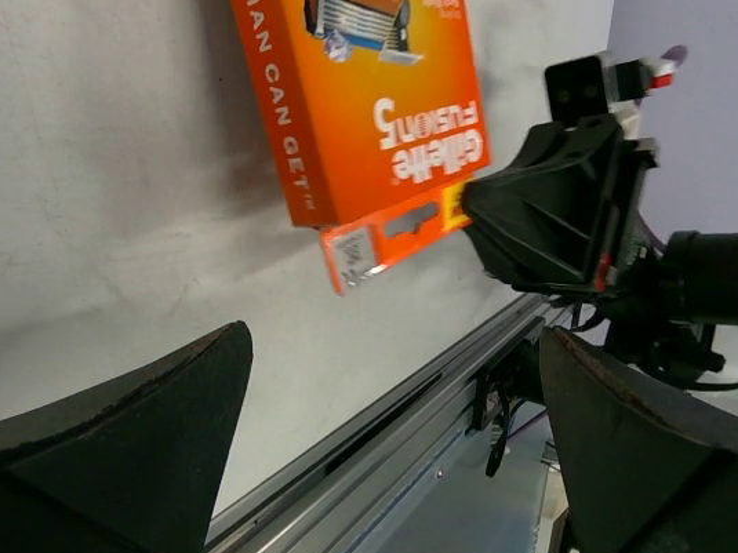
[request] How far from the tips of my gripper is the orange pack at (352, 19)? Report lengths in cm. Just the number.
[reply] 10
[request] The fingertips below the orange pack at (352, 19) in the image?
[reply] yes
